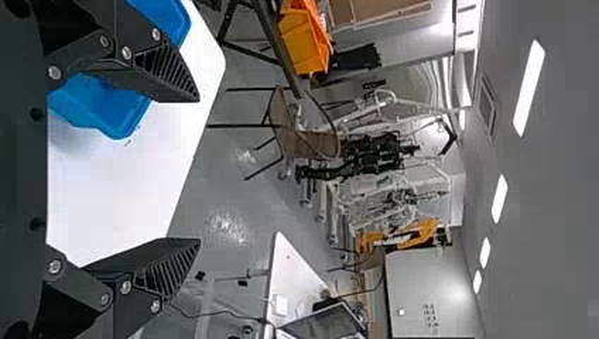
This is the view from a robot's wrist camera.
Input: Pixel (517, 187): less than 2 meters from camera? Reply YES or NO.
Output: NO
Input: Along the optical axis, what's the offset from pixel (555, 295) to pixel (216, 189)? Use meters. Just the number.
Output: -1.63
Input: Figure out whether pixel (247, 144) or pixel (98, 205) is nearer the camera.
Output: pixel (98, 205)
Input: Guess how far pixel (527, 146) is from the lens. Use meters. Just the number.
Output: 3.69
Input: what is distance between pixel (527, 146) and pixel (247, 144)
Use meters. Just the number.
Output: 3.37
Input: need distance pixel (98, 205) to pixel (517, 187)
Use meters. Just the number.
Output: 4.98
